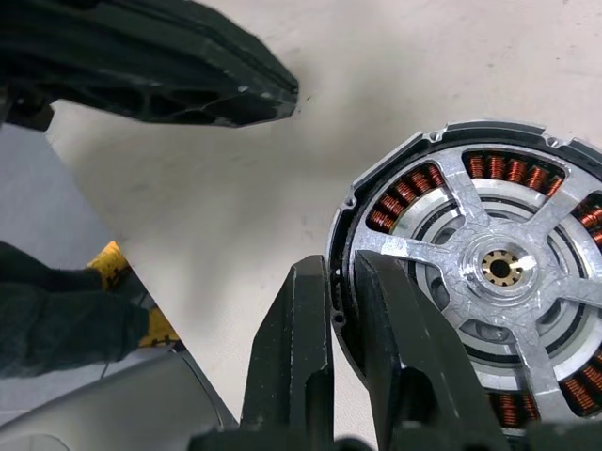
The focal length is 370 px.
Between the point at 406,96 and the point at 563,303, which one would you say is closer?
the point at 563,303

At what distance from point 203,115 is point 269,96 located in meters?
0.02

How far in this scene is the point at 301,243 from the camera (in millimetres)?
145

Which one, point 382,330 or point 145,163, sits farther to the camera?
point 145,163

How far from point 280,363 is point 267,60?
2.94 inches

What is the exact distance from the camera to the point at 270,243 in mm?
148

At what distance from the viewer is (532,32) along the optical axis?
14.5cm

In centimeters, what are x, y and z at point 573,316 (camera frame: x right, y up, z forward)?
(6.5, -2.1, 8.6)

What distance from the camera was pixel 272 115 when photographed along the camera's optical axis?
0.321 feet

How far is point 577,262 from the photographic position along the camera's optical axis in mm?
89

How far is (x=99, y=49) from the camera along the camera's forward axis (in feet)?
0.26

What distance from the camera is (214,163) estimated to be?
0.537ft

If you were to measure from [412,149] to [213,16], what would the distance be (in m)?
0.06

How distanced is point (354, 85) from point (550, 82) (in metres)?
0.07

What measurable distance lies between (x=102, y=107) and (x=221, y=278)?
7.7 cm

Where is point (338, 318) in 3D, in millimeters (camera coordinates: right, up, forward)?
(11, -23, 94)

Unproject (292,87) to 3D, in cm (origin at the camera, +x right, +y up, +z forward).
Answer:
(-0.1, 3.7, 9.9)

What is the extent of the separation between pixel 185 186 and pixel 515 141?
127mm

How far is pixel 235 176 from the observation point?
160mm

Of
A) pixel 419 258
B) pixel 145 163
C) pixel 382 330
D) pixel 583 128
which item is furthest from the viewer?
pixel 145 163

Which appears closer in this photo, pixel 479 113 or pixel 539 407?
pixel 539 407

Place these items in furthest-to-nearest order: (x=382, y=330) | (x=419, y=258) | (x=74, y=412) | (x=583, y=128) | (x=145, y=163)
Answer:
1. (x=74, y=412)
2. (x=145, y=163)
3. (x=583, y=128)
4. (x=419, y=258)
5. (x=382, y=330)

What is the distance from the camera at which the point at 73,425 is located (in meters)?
0.23
